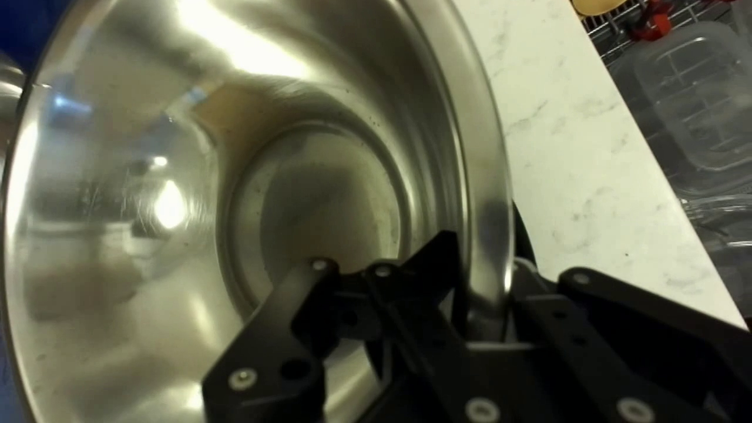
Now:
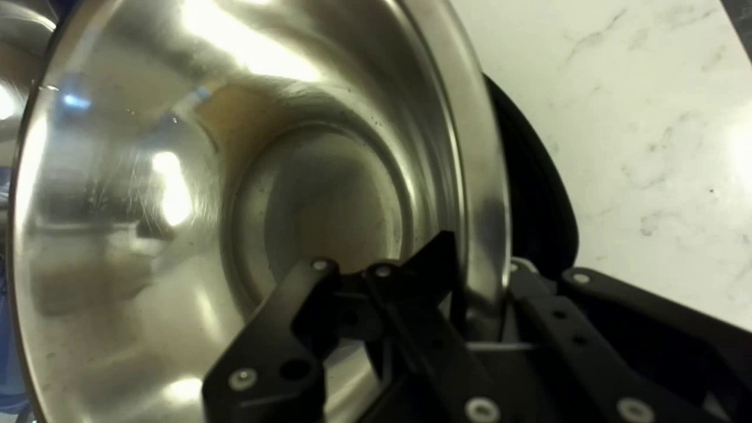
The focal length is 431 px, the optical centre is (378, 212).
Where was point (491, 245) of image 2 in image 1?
on the gripper
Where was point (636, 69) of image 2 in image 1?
[559, 150]
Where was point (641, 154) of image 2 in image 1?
[568, 221]
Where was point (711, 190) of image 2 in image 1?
[626, 253]
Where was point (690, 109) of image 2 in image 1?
[604, 184]
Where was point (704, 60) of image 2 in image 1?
[612, 145]
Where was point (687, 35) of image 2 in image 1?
[597, 124]
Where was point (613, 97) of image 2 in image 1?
[542, 173]
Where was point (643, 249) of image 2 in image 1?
hidden
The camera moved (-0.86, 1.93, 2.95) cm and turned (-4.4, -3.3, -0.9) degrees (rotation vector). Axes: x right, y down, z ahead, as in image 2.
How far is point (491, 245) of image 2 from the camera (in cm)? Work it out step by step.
Match in image 1: it moves with the camera, so can't triangulate
Depth ≈ 11.3 cm
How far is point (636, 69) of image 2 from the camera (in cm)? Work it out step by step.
Match in image 1: (559, 150)
Lens distortion: small
With the camera's turn undone = (559, 150) rotated by (4.4, 3.3, 0.9) degrees = (593, 117)
Shift in y = 117 - 69 = 48 px
Pixels from centre = 117 - 212 = -95 px
Depth = (focal length * move down - pixels from centre * move ahead) / shift = (431 * 1.93 - (-95) * 2.95) / 48 = (831.83 - (-280.25)) / 48 = 1112.08 / 48 = 23.2 cm
